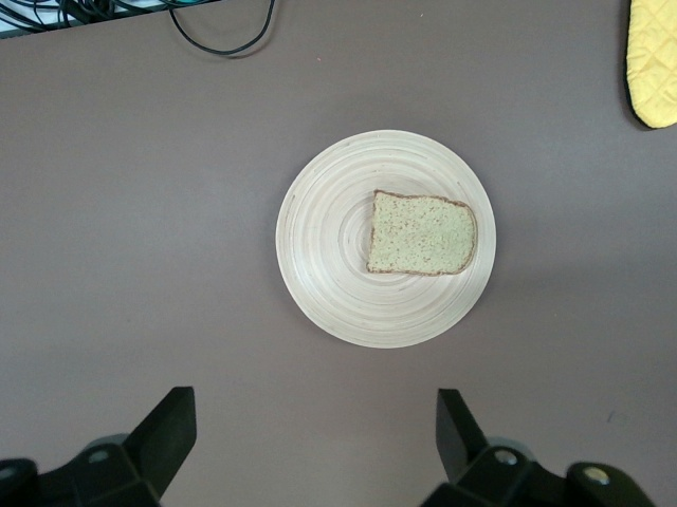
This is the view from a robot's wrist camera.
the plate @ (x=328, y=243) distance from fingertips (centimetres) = 44.4
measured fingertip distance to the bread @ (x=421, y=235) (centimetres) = 43.5
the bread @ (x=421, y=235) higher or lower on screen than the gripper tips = higher
